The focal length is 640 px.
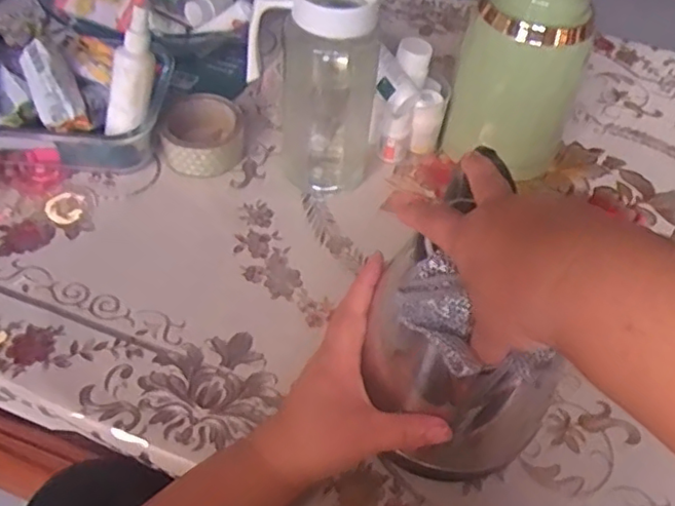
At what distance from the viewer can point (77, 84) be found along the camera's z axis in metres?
0.605

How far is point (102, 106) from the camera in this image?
0.627m

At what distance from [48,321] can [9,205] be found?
0.472 ft

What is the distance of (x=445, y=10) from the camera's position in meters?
0.913

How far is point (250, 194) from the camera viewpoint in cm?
64.6

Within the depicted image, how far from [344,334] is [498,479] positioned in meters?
0.165

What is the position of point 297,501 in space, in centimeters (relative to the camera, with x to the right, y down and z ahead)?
(-2.8, 17.4, 45.0)

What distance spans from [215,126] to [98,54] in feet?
0.434

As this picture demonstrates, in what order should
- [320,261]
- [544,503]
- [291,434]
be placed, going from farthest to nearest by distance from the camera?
[320,261]
[544,503]
[291,434]

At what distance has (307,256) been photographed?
599mm

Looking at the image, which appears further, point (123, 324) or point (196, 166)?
point (196, 166)

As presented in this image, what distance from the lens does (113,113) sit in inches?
23.89

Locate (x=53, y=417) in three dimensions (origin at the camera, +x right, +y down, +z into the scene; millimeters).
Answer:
(-223, 129, 511)

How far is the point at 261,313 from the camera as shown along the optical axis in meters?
0.557

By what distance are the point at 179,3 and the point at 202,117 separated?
0.150 metres

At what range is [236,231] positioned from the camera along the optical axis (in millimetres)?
605

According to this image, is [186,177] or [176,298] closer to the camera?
[176,298]

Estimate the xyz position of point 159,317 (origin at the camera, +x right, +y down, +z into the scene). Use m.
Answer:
(-0.149, 0.054, 0.542)

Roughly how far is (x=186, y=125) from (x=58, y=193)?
140mm

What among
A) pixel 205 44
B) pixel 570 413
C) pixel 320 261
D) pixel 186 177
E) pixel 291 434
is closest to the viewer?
pixel 291 434

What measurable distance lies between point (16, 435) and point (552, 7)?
26.46 inches

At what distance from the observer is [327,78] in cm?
58.2

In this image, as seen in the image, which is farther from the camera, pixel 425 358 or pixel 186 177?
pixel 186 177
